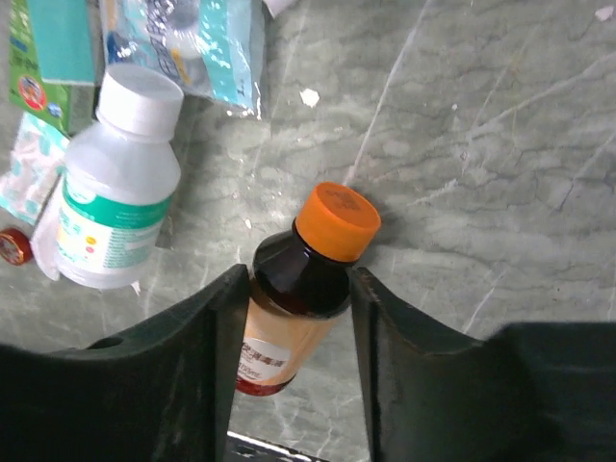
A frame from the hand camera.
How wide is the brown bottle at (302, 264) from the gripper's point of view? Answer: 0.039 metres
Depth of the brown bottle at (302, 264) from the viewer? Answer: 0.138 metres
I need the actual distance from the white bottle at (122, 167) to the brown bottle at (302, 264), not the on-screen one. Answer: 0.081 metres
